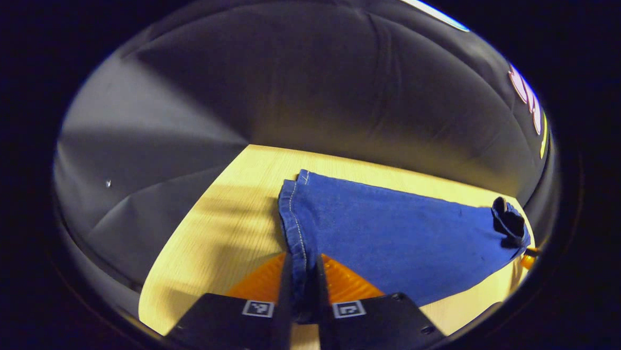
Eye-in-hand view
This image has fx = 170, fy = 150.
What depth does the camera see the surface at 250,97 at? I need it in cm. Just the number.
21.9
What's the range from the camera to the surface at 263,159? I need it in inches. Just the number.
11.4
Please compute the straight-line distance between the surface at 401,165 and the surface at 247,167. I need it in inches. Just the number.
11.5
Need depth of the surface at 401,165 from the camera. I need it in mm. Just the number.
308
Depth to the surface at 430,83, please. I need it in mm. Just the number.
156
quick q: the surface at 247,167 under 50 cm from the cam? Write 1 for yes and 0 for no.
1
